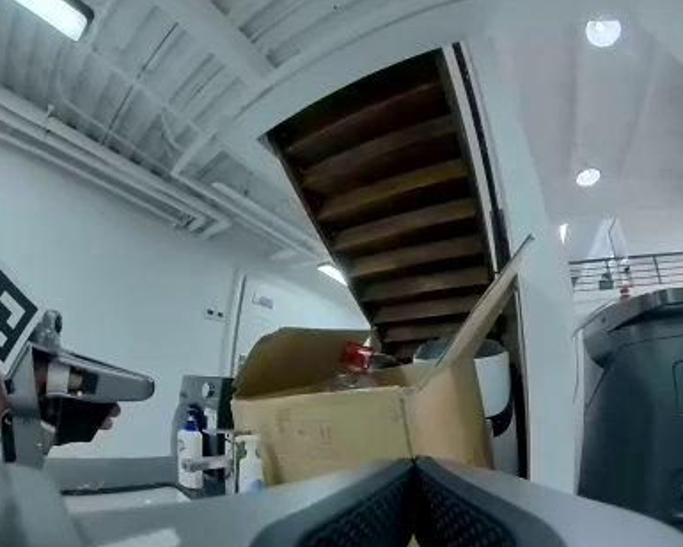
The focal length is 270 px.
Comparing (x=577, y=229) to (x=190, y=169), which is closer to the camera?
(x=190, y=169)

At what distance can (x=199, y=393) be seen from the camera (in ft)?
3.843

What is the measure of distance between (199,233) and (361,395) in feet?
9.244

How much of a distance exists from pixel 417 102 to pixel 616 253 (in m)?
5.808

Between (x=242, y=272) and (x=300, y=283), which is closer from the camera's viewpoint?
(x=242, y=272)

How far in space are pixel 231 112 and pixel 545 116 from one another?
4.503 metres

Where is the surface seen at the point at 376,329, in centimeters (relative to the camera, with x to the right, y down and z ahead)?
(34.3, 55.4, 264.4)

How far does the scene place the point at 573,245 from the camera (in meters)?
4.566

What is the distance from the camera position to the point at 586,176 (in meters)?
3.858

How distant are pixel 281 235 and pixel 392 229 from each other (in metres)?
1.296

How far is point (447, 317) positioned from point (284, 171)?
173.2cm

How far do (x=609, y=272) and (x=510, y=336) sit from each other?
14.941 feet

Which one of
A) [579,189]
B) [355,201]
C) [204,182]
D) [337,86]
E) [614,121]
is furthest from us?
[579,189]

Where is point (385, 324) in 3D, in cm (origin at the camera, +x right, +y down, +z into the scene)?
(41.8, 48.2, 254.4)

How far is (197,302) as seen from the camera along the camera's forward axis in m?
2.617

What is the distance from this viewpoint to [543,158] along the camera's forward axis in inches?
158.78

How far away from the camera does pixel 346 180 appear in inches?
76.79

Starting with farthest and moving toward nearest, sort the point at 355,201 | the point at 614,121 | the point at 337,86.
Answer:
the point at 614,121, the point at 355,201, the point at 337,86

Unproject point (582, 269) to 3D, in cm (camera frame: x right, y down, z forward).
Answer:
(498.2, -34.4, 425.6)

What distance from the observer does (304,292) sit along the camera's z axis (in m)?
3.731

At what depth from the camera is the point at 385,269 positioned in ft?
7.055

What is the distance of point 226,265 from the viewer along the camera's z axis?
2.947 metres

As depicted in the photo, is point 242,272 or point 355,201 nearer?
point 355,201
